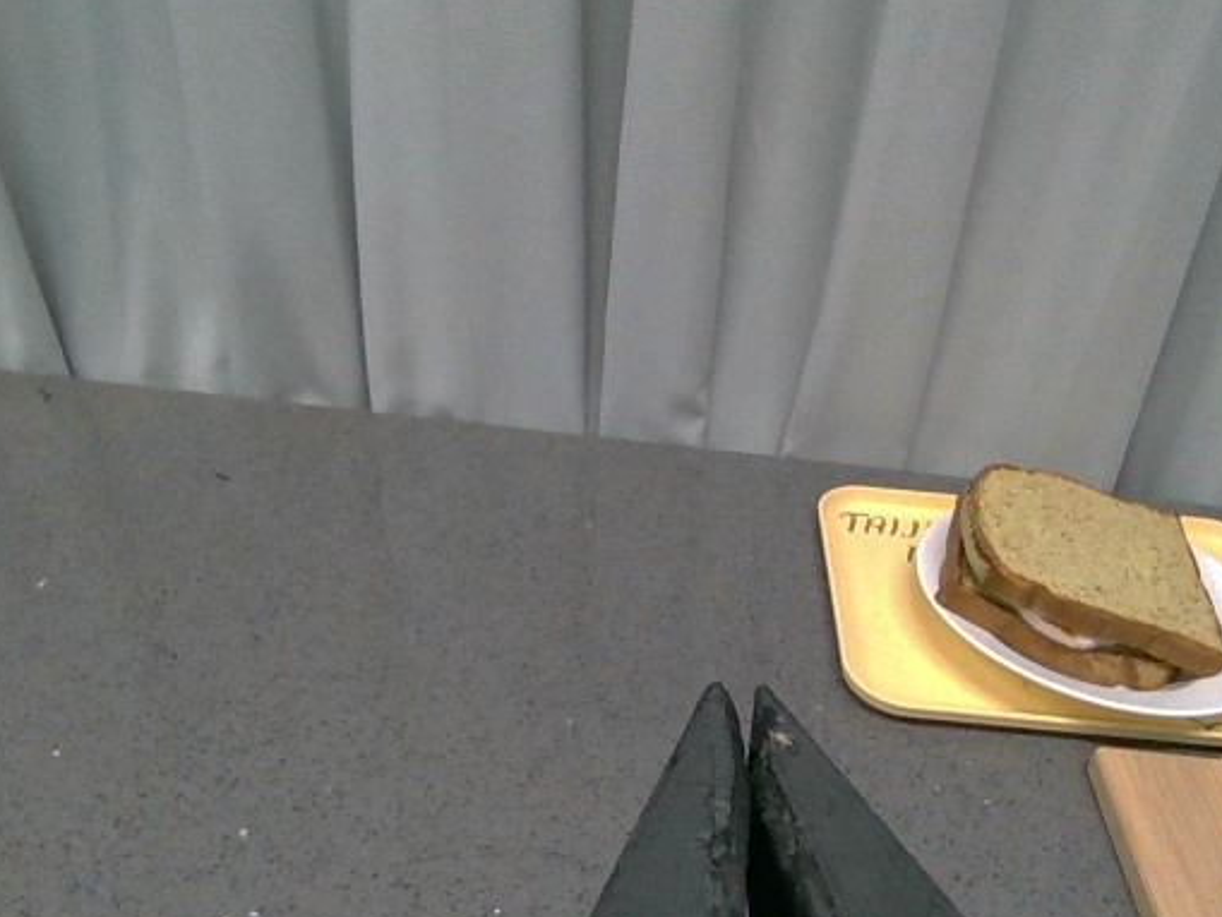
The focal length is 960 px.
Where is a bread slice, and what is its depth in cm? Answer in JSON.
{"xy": [1074, 553], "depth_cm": 52.1}
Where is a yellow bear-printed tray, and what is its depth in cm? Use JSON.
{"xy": [908, 666], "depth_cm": 54.3}
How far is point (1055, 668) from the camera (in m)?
0.518
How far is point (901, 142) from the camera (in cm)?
59.8
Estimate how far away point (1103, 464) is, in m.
0.717
